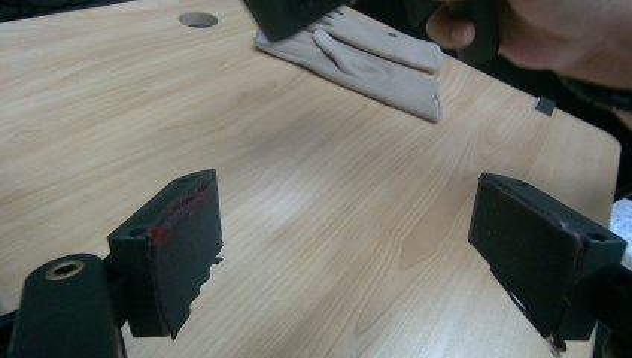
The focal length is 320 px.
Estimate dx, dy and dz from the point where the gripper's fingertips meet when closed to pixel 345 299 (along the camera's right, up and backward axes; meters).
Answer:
(0.009, -0.070, -0.092)

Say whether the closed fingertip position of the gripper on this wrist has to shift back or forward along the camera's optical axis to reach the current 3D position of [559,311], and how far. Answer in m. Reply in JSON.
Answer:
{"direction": "back", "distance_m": 0.044}

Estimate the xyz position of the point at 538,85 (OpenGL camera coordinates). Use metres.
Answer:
(0.321, 0.133, -0.457)

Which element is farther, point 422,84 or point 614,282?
point 422,84

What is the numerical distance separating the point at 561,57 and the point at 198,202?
20.7cm

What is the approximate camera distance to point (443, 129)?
35.2cm

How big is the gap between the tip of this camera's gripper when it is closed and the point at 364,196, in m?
0.158

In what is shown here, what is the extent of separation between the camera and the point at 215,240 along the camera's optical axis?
9.3cm

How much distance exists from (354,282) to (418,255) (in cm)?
5.6

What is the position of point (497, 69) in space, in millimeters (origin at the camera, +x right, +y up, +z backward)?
(272, 163, -478)

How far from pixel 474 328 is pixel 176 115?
290 mm

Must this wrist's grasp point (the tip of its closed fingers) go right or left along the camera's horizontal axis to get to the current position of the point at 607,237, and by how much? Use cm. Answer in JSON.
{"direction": "right", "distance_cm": 4.8}

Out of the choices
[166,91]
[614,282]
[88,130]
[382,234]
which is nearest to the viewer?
[614,282]

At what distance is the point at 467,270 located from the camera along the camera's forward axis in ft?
0.769

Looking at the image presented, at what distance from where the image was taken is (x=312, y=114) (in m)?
0.331

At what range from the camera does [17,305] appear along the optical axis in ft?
0.561

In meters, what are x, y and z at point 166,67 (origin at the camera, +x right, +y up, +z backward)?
(-0.158, 0.118, -0.342)

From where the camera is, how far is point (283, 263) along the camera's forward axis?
21.4 centimetres

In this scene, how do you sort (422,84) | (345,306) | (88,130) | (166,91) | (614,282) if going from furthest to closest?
(422,84) → (166,91) → (88,130) → (345,306) → (614,282)

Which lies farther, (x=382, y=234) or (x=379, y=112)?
(x=379, y=112)

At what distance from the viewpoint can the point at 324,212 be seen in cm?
24.9

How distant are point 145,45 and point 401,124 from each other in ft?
0.991

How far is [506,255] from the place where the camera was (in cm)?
8.4

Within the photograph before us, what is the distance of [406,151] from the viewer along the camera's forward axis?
31.5 cm

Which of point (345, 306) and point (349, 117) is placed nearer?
point (345, 306)

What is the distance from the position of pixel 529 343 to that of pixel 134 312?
0.236 m

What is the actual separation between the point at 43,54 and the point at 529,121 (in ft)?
1.790
